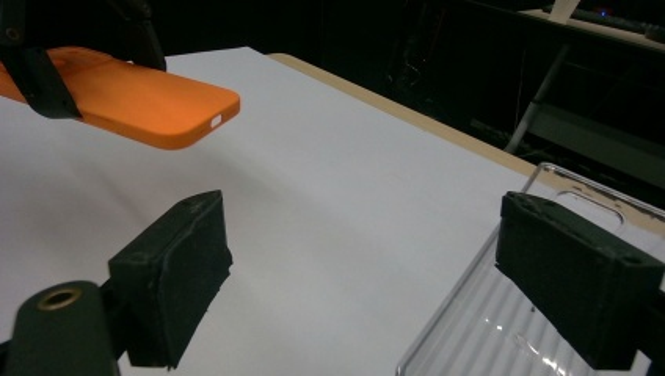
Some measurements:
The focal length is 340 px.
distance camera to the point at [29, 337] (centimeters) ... 4.8
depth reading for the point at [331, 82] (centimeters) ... 63.4
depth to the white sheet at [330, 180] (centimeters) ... 35.4
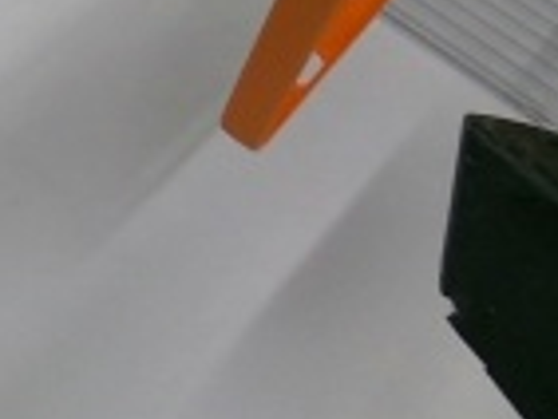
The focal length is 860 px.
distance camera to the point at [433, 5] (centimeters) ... 35.7
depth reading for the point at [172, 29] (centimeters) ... 32.1
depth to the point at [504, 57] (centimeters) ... 35.3
